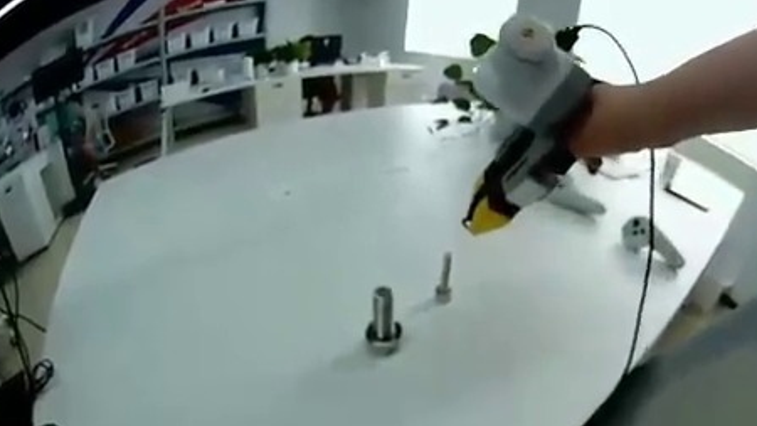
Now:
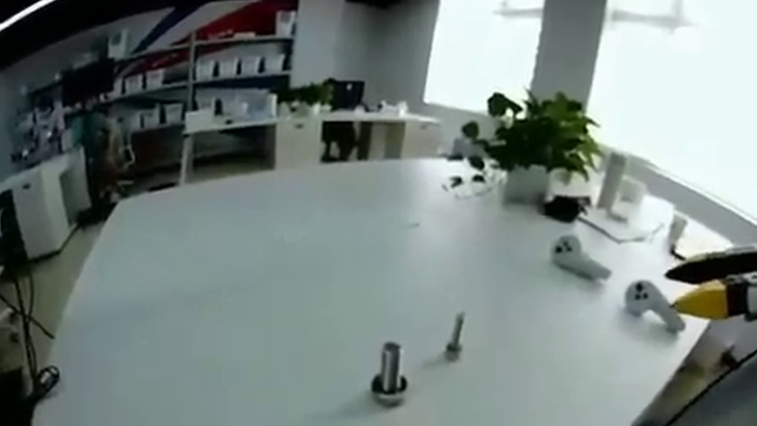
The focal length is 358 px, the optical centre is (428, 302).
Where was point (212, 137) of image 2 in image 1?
[191, 107]
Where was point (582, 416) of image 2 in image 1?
[583, 355]
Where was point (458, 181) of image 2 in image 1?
[444, 123]
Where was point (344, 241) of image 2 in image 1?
[329, 192]
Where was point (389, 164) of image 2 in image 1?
[373, 113]
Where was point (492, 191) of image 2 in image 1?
[479, 131]
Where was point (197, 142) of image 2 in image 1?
[176, 115]
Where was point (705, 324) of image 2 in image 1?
[705, 261]
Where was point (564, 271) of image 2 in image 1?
[557, 207]
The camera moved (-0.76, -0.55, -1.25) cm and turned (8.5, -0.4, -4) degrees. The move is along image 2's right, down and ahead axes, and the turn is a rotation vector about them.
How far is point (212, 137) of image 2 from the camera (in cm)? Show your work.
Same point in image 1: (191, 107)
Lens distortion: too large to triangulate
Depth by eye ≈ 407.0 cm
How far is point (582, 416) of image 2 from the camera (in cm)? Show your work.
Same point in image 1: (583, 355)
Lens distortion: too large to triangulate
Depth by eye ≈ 36.9 cm
